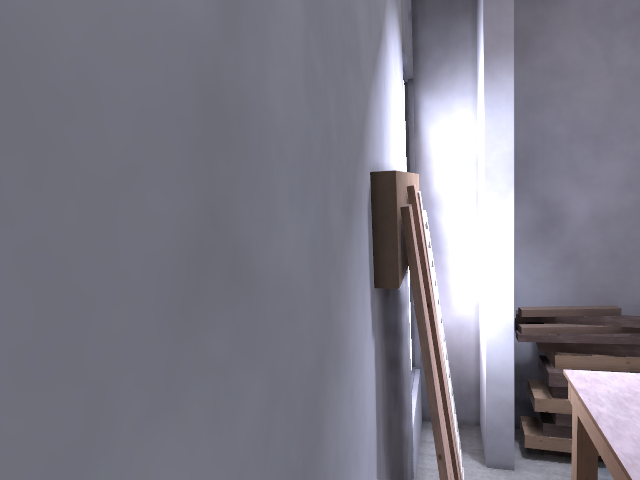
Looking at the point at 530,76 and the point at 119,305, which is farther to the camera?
the point at 530,76

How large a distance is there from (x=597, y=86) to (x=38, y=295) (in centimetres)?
294.1

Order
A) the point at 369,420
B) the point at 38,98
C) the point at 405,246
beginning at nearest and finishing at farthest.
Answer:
the point at 38,98 < the point at 369,420 < the point at 405,246

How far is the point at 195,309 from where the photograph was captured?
0.32 meters

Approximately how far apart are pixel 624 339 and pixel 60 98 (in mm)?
2757

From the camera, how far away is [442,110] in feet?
8.91

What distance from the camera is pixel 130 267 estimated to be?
0.834ft

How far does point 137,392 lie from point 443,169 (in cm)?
268.4

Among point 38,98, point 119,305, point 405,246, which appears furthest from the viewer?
point 405,246

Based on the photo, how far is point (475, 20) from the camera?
2.61 m

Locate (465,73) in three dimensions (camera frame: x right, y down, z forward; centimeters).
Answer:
(84.0, -96.1, 265.7)

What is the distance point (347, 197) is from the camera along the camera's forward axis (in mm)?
825

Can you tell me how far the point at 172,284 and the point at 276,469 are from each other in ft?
0.89

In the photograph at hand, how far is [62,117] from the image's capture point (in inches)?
8.29

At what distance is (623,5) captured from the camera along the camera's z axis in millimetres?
2417

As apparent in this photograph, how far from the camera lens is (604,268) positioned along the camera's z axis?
2.60 metres

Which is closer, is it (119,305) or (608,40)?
(119,305)

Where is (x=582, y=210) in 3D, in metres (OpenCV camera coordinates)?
(1.478, -0.166, 2.591)

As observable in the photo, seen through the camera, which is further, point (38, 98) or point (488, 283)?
point (488, 283)

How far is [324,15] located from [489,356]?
2.14 m

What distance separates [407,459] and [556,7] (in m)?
2.43

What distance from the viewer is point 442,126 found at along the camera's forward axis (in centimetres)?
272.6

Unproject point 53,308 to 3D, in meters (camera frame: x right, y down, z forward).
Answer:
(-0.118, 0.030, 0.204)
